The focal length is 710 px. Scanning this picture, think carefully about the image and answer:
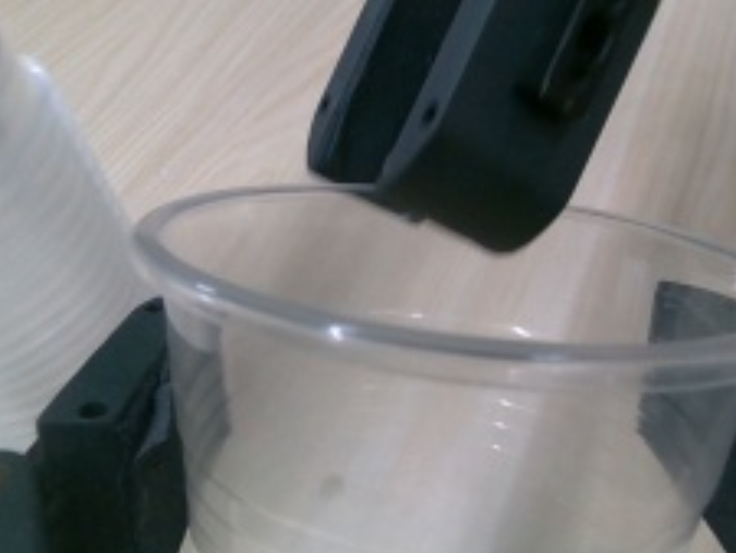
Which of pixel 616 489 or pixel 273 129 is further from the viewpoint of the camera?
pixel 273 129

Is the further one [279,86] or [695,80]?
[279,86]

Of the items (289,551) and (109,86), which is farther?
(109,86)

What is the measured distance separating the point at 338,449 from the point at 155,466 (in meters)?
0.023

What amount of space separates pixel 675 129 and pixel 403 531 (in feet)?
0.754

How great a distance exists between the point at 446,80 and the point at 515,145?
1.2 centimetres

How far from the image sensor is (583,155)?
94mm

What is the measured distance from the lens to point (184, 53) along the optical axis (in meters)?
0.357

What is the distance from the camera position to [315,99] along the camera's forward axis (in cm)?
30.6

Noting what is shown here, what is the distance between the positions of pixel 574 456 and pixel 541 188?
0.040 meters

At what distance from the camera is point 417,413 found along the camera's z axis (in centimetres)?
6.0

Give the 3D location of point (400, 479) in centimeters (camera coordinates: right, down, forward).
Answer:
(0.3, 1.8, 6.2)

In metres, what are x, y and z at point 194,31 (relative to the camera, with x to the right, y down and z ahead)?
(-0.091, -0.129, 0.373)

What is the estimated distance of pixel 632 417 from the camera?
0.063 meters

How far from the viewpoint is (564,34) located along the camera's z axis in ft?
0.290

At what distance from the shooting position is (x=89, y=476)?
0.222 feet

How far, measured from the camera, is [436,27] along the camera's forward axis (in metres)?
0.115
